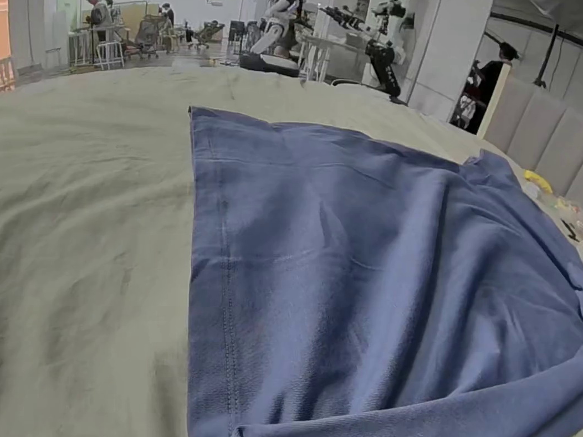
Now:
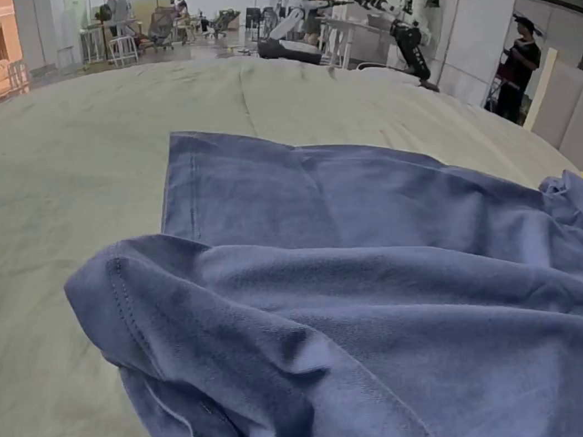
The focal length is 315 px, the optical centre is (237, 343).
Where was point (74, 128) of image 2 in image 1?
[110, 103]
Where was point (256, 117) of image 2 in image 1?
[244, 106]
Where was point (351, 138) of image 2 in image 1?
[309, 122]
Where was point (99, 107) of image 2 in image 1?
[123, 92]
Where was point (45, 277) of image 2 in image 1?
[124, 162]
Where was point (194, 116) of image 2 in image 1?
[201, 103]
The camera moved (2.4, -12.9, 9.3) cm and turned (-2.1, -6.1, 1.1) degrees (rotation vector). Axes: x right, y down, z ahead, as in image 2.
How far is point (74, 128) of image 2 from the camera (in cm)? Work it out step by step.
Same point in image 1: (110, 103)
Lens distortion: too large to triangulate
Depth ≈ 27.2 cm
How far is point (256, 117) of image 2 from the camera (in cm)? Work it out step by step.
Same point in image 1: (244, 106)
Lens distortion: too large to triangulate
Depth ≈ 26.9 cm
